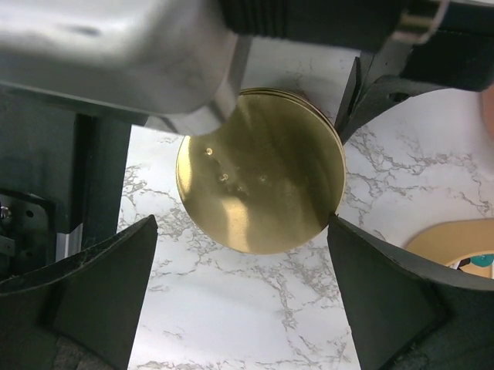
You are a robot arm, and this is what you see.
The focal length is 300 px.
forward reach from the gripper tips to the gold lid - 0.5 inches.
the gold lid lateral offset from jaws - Right 0.4 inches.
